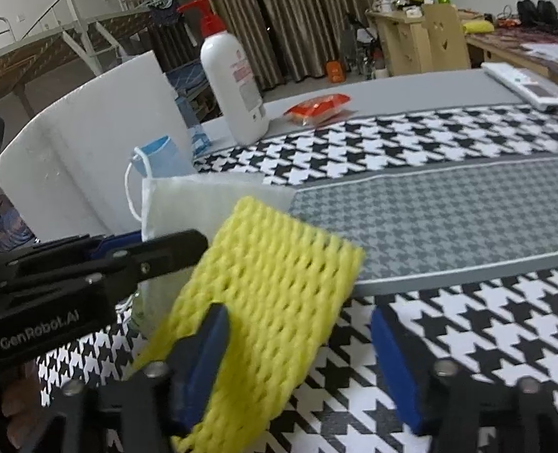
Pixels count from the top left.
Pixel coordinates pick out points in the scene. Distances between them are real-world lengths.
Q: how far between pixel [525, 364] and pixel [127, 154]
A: Measured in 3D, the distance from pixel [525, 364] to pixel [127, 154] is 0.331m.
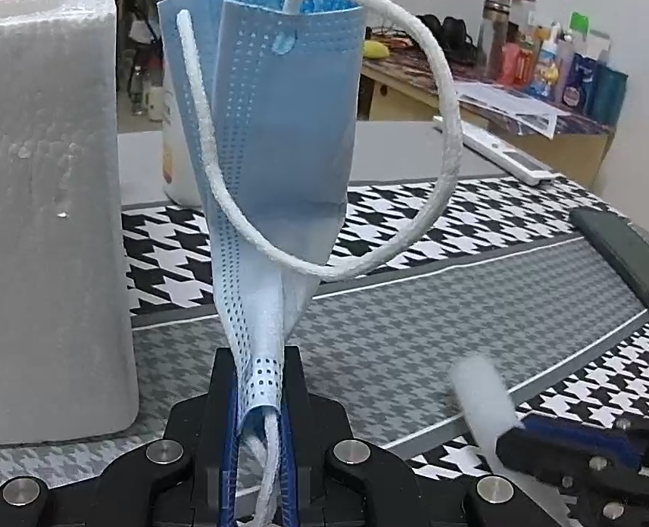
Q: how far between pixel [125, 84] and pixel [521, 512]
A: Measured in 3D, the distance from pixel [125, 84] to pixel [521, 512] is 3.416m.
